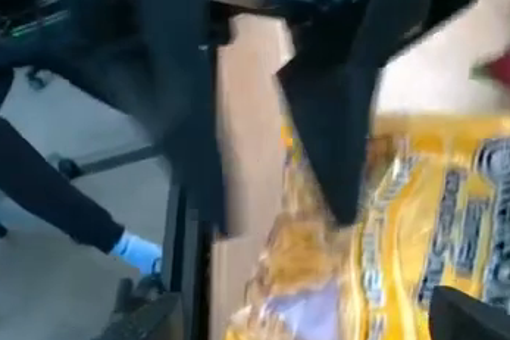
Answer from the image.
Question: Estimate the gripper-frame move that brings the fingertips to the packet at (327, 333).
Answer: 14 mm to the right / 36 mm down / 55 mm forward

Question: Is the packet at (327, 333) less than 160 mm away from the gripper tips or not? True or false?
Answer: True

